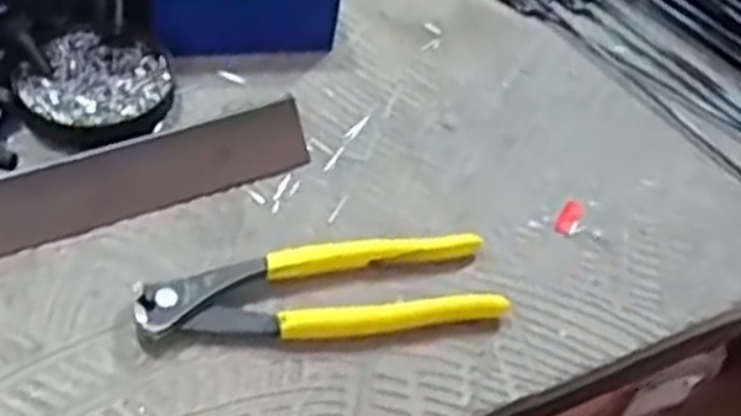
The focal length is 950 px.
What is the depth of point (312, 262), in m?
0.415
